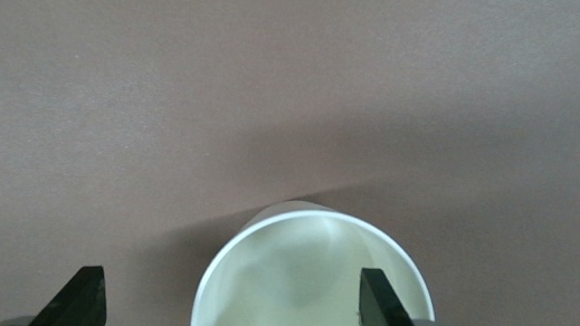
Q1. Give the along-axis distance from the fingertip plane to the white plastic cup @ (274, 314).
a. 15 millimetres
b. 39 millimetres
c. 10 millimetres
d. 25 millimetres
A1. b

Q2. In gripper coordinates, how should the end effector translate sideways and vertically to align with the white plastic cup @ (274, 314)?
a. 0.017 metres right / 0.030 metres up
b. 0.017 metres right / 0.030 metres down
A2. b

